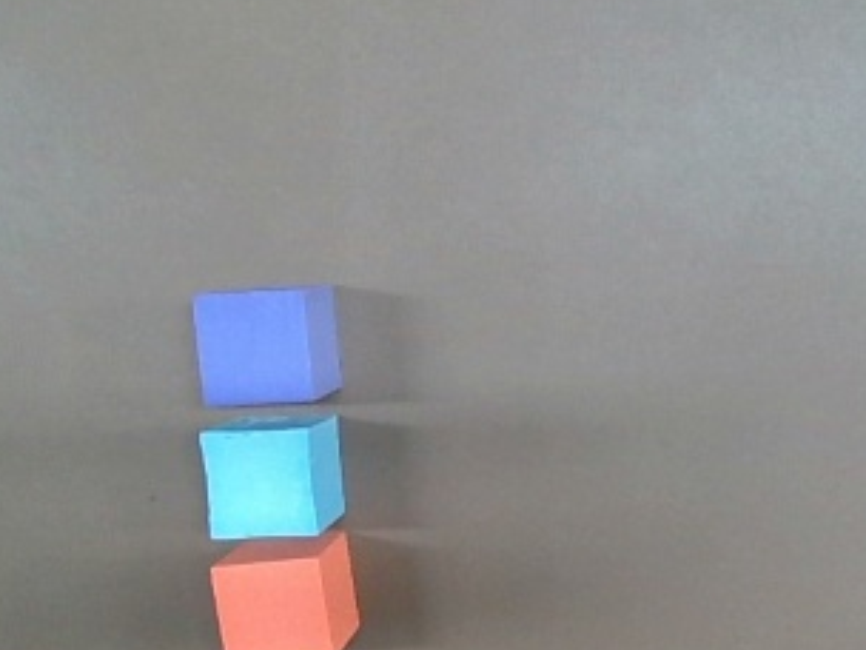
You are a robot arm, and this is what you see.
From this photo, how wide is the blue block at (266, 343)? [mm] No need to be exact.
approximately 75 millimetres
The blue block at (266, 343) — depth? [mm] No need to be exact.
approximately 578 millimetres
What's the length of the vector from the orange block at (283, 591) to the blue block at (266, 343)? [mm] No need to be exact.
approximately 137 millimetres
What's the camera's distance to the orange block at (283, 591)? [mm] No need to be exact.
approximately 608 millimetres
